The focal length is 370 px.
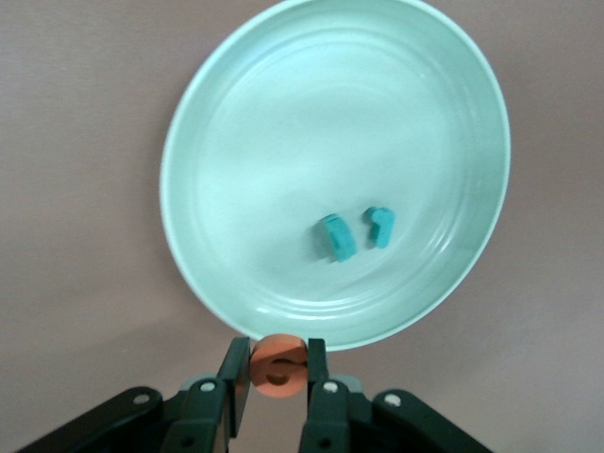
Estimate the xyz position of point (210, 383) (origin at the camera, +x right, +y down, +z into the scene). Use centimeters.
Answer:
(-3.1, 5.1, 11.9)

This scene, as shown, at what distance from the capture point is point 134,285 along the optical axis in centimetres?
21.1

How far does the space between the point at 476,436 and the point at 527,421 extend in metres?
0.057

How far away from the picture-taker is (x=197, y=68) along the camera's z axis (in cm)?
18.1

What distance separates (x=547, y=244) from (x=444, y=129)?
0.468 feet

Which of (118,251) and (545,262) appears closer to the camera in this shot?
(118,251)

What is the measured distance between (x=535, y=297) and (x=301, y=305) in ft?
0.663

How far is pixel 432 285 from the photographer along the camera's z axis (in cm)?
24.3

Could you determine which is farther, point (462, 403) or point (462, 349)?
point (462, 403)

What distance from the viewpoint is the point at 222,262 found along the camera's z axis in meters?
0.205

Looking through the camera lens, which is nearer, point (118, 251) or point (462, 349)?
point (118, 251)

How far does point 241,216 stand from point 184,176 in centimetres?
3.9

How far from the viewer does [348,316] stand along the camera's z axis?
240 mm

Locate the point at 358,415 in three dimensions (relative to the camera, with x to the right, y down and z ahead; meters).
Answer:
(0.016, 0.057, 0.110)

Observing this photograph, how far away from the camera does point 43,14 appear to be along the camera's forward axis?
6.27 inches

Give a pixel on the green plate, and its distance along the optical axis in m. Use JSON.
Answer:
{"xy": [311, 142], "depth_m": 0.203}

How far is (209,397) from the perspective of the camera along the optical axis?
112 mm

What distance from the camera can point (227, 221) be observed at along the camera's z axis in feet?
0.664
